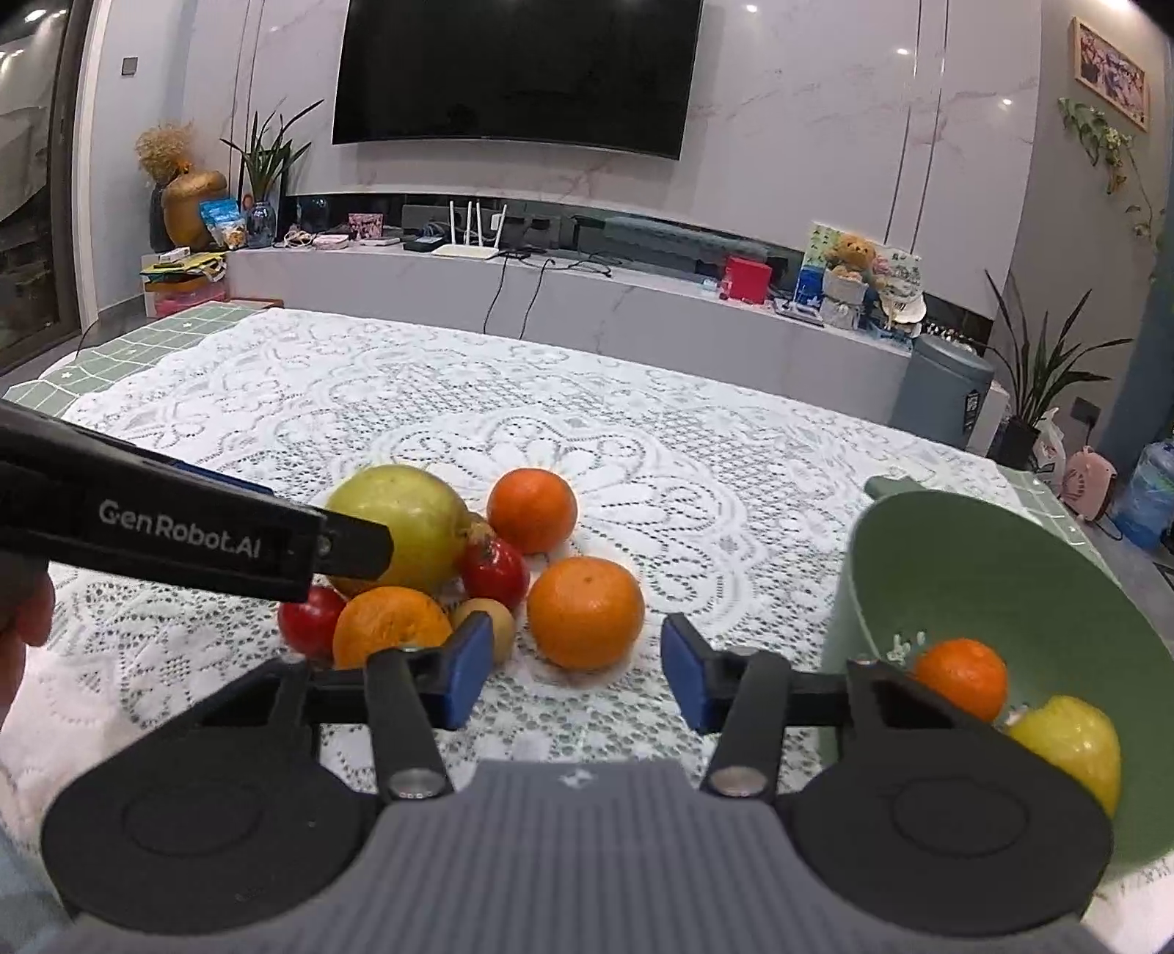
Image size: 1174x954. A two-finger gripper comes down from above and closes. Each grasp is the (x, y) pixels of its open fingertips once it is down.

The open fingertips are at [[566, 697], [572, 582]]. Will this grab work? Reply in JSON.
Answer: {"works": true}

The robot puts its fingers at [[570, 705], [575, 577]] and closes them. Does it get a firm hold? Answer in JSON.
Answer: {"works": true}

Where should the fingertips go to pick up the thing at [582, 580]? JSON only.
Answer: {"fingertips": [[502, 632], [654, 636]]}

